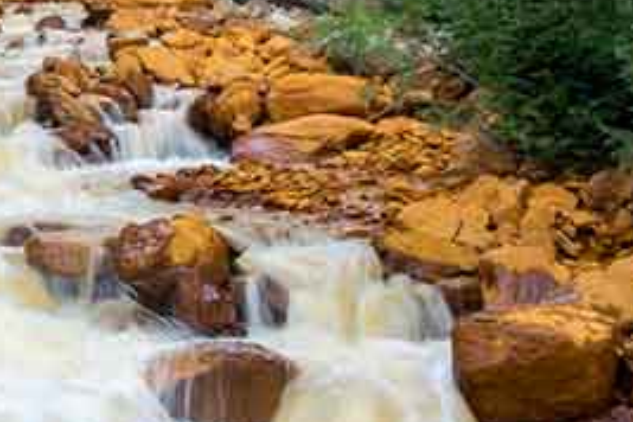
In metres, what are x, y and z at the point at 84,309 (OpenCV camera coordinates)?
(-1.81, 0.77, 8.49)

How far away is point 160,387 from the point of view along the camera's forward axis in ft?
24.4

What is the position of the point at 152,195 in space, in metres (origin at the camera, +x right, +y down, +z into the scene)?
(-1.76, -0.16, 11.73)

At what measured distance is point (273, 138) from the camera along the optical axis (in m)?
13.4

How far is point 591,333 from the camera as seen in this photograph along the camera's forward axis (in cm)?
744

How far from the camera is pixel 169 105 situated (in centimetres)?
1516

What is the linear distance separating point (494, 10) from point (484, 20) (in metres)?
0.15

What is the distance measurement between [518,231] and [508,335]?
2.33 metres

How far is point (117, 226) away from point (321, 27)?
29.9 feet

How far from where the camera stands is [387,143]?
524 inches

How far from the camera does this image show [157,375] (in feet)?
24.6

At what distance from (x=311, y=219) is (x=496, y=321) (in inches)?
135

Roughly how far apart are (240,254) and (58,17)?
48.9 ft

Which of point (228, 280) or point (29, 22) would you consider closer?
point (228, 280)

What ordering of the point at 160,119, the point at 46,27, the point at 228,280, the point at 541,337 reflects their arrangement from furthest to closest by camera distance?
the point at 46,27
the point at 160,119
the point at 228,280
the point at 541,337

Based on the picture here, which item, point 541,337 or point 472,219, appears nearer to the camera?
point 541,337

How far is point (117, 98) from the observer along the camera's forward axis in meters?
14.9

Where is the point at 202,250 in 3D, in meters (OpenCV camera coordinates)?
(-0.90, 0.31, 8.66)

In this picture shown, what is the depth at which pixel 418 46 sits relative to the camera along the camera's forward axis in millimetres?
16133

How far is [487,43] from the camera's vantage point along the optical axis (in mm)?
11273

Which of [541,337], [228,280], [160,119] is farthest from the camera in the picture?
[160,119]

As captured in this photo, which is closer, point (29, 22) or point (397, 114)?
point (397, 114)

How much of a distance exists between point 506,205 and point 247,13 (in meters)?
14.6
